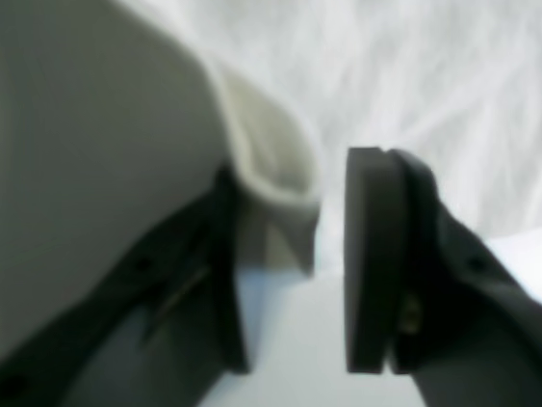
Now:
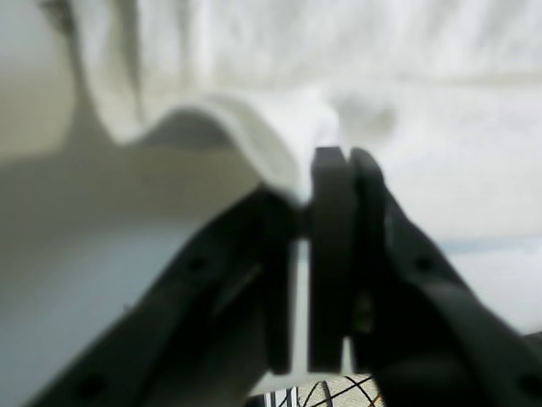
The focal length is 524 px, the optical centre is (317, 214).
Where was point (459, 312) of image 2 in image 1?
on the gripper
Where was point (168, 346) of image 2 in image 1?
on the gripper
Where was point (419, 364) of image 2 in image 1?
on the gripper
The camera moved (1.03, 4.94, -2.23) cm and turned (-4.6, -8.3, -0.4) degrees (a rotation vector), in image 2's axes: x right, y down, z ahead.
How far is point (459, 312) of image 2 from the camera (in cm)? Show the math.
Same point in image 1: it moves with the camera, so can't triangulate
Depth ≈ 7.6 cm
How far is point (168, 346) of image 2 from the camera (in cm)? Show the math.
Same point in image 1: it moves with the camera, so can't triangulate
Depth ≈ 7.1 cm
